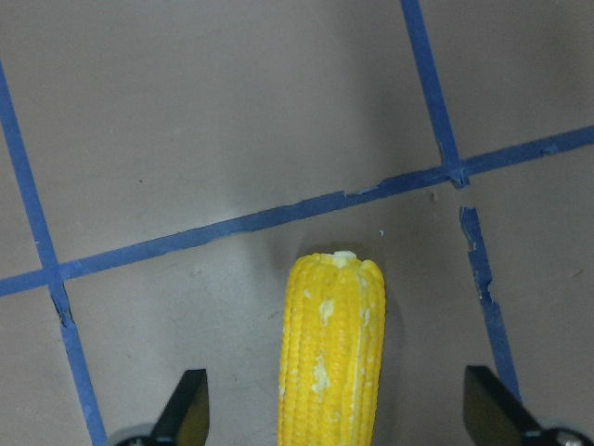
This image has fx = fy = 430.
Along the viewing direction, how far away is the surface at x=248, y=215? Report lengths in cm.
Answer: Approximately 24.6 centimetres.
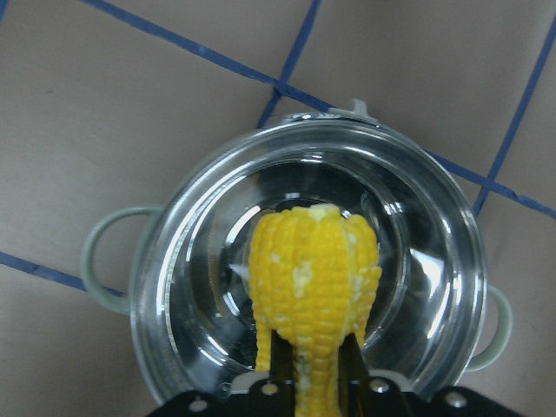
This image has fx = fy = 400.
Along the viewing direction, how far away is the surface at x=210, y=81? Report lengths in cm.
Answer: Approximately 36.8 centimetres.
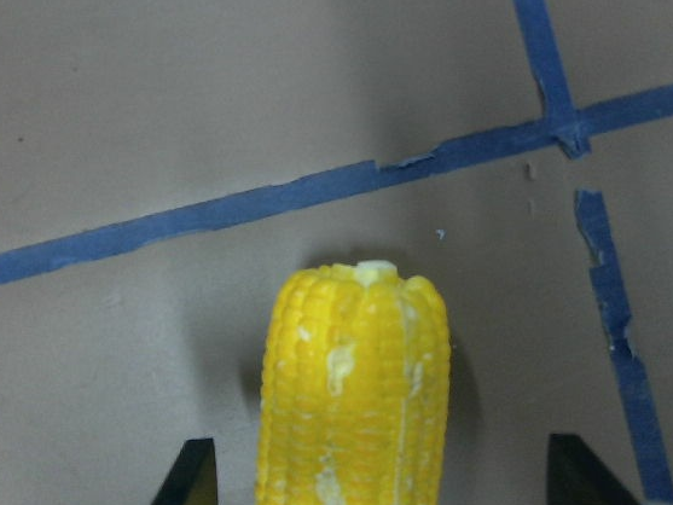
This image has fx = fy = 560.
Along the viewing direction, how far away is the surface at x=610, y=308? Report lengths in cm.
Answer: Approximately 18.2 centimetres.
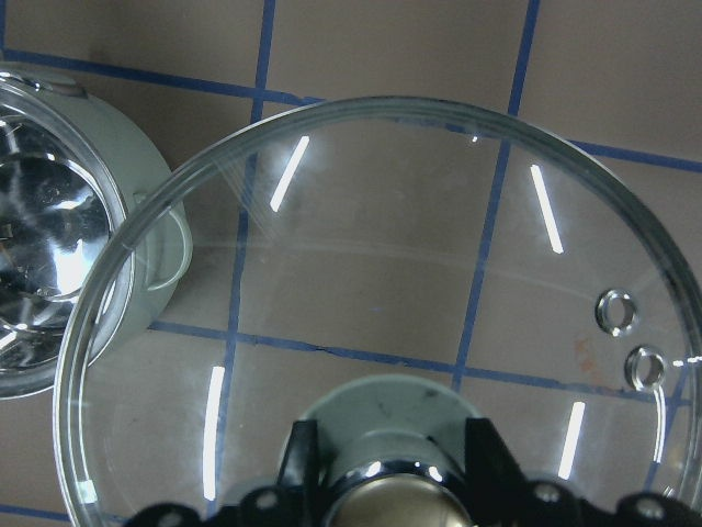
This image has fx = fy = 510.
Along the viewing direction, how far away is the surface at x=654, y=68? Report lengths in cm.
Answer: Approximately 46.9 centimetres.
